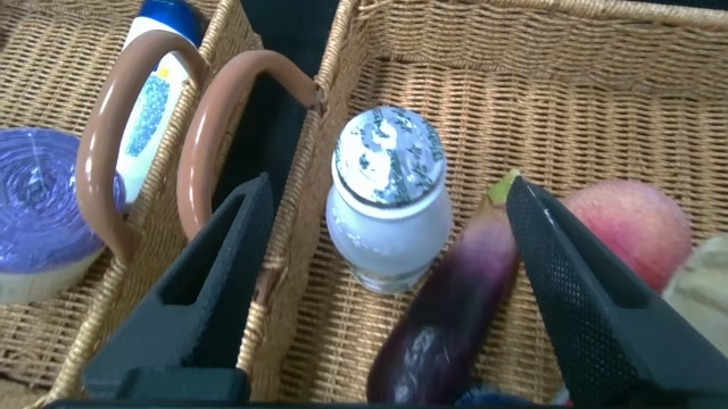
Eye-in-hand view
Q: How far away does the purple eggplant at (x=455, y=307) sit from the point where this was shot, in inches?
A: 7.3 inches
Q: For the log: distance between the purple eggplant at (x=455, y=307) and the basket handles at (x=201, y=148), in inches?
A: 5.4 inches
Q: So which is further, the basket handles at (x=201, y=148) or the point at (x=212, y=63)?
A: the point at (x=212, y=63)
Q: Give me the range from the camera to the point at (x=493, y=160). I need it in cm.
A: 26.2 centimetres
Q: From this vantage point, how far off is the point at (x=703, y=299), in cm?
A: 14.0 centimetres
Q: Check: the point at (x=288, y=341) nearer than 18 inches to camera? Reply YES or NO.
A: YES
